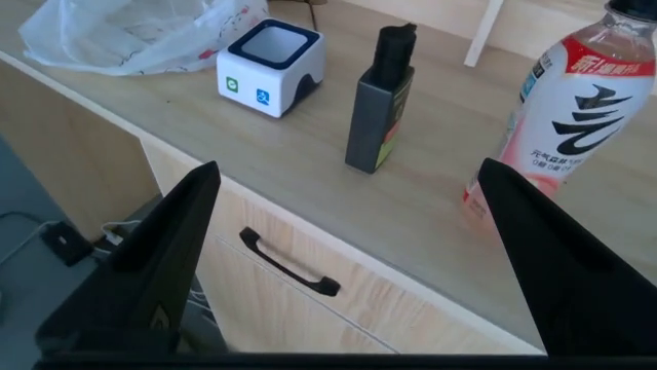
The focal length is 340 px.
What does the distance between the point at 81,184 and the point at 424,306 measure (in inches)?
51.64

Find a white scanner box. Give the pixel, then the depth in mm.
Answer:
[269, 67], 377 mm

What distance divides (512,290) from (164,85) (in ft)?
1.51

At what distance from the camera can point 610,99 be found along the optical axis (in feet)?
0.63

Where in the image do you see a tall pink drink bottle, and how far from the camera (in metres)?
(575, 113), 0.204 metres

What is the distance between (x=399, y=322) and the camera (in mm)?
337

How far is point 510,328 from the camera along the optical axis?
0.844 feet

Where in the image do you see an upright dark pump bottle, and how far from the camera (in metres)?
[382,103], 0.287 metres

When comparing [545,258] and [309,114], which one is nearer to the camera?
[545,258]

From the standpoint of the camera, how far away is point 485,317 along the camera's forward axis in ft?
0.86

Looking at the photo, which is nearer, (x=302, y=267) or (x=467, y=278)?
(x=467, y=278)

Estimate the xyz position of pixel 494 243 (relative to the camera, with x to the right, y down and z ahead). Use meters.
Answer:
(0.157, 0.055, 0.308)

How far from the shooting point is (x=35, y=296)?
4.158 feet

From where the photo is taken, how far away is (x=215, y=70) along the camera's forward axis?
0.47 metres

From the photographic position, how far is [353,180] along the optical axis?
350 millimetres

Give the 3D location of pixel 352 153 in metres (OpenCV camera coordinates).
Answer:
(0.028, -0.032, 0.345)

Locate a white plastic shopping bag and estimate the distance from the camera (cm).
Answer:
[133, 36], 50.6 cm

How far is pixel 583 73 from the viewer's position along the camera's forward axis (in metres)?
0.20

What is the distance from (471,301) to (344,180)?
0.16m

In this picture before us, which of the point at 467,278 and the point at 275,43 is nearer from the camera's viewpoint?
the point at 467,278

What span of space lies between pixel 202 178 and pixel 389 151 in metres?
0.28
